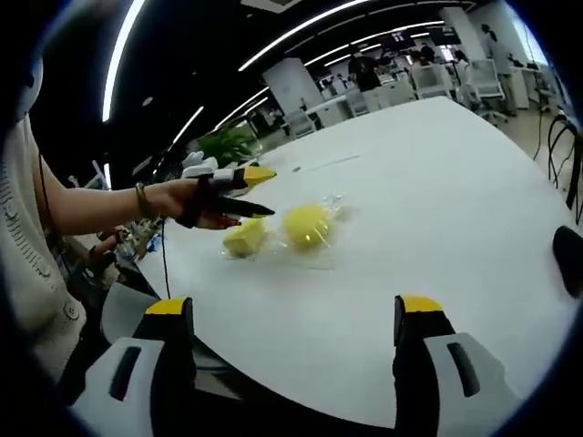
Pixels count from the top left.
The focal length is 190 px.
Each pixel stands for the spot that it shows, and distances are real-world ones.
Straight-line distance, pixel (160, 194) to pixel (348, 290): 31.6cm.
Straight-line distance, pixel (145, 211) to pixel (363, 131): 76.9cm.
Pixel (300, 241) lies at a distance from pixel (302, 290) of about 9.0cm.
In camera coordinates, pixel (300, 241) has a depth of 32.2cm.
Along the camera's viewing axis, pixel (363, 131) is 69.2cm out.
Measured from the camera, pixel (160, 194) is 26.0cm away.
